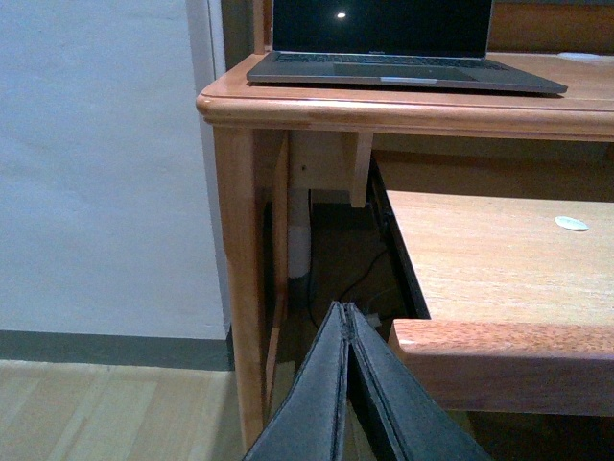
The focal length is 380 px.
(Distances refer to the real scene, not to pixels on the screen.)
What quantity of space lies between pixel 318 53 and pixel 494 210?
1.086ft

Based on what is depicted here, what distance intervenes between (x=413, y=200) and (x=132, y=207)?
557mm

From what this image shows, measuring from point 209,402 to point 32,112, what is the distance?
0.67m

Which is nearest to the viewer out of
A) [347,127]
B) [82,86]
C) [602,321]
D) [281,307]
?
[602,321]

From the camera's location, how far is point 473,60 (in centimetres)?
49.4

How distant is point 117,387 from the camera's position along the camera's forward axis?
0.89 m

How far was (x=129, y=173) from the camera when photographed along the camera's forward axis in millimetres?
675

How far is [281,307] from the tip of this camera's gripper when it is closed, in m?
0.90

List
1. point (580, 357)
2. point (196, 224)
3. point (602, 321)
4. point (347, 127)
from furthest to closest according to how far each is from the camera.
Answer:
point (196, 224), point (347, 127), point (602, 321), point (580, 357)

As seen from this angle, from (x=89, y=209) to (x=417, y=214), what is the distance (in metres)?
0.64

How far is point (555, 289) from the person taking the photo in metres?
0.24

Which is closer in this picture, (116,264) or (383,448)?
(383,448)

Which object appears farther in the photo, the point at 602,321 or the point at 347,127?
the point at 347,127

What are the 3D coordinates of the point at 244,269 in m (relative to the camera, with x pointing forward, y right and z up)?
(0.432, -0.070, -0.037)

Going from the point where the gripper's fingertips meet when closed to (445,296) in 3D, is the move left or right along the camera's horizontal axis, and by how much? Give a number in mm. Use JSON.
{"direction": "right", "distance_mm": 74}

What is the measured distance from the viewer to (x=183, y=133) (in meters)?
0.64

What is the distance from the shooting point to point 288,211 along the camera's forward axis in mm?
938

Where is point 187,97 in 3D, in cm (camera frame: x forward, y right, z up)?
(61.1, -19.1, 22.2)

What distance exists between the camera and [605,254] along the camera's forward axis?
0.912ft

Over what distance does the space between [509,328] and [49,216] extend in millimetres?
803

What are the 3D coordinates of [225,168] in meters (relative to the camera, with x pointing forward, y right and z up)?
(0.364, -0.077, 0.064)

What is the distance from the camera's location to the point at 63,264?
2.573 ft

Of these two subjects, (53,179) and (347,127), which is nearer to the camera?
(347,127)

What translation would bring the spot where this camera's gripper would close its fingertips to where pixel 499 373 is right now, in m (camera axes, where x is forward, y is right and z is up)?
(0.076, 0.081, -0.043)

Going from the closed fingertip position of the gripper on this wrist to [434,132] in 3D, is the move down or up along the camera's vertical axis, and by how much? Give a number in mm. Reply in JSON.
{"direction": "up", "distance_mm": 110}

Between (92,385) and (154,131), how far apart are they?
63.5 cm

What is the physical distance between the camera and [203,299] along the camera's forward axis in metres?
0.83
